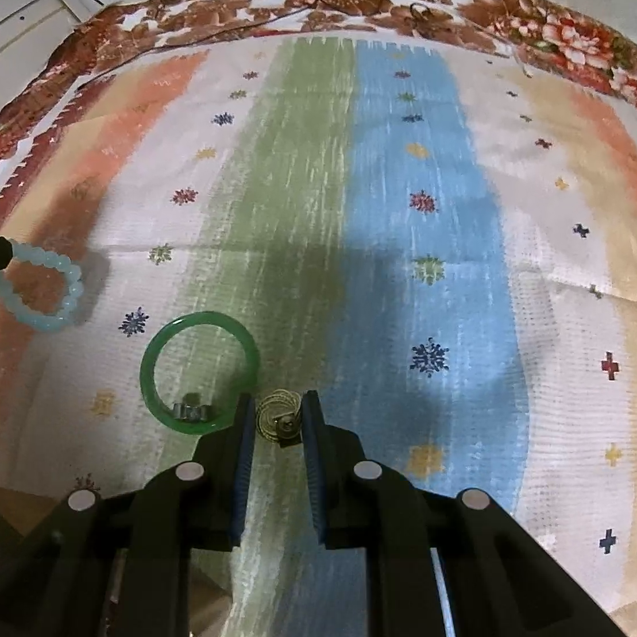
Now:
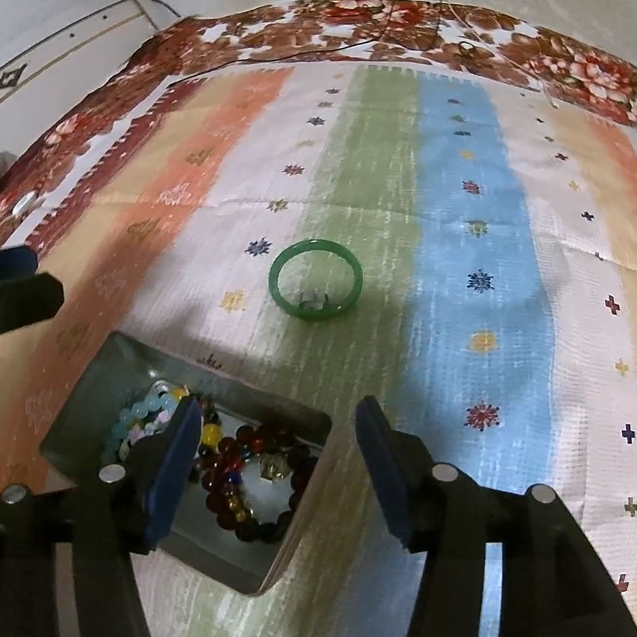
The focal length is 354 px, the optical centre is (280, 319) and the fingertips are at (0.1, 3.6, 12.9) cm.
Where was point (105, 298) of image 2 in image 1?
out of view
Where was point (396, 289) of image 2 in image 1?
[305, 382]
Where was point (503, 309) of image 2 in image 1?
[459, 403]
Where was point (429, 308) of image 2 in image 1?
[351, 410]
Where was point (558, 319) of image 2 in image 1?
[535, 414]
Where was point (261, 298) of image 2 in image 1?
[135, 400]
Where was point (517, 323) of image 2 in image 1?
[477, 428]
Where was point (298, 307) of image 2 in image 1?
[176, 414]
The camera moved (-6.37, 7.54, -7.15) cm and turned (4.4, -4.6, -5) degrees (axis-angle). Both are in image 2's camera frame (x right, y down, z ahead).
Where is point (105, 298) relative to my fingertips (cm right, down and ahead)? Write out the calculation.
Match in image 1: out of view, so can't triangulate
Depth by eye ≈ 30.1 cm
Right of the camera ≈ -16.3 cm
Down from the camera ≈ -2.0 cm
Offset = (right, down, depth) - fingertips = (-16.3, -2.0, 30.1) - (0.1, 3.6, 12.9) = (-16.4, -5.6, 17.2) cm
Between the fingers? no
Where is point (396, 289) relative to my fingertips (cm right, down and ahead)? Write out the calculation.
Match in image 1: (305, 382)
Lens distortion: small
With the camera's turn undone = (305, 382) rotated by (-4.4, 4.6, 5) degrees = (327, 414)
Disparity in y = 414 - 289 = 125 px
Pixels from centre = 414 - 319 = 95 px
Depth = (focal length × move down - pixels from centre × move ahead) / disparity = (354 × 7.54 - 95 × (-7.15)) / 125 = (2669.16 - (-679.25)) / 125 = 3348.41 / 125 = 26.8 cm
Right of the camera ≈ 9.2 cm
Down from the camera ≈ -2.4 cm
Offset = (right, down, depth) - fingertips = (9.2, -2.4, 26.8) - (0.1, 3.6, 12.9) = (9.1, -6.0, 13.9) cm
Between the fingers? no
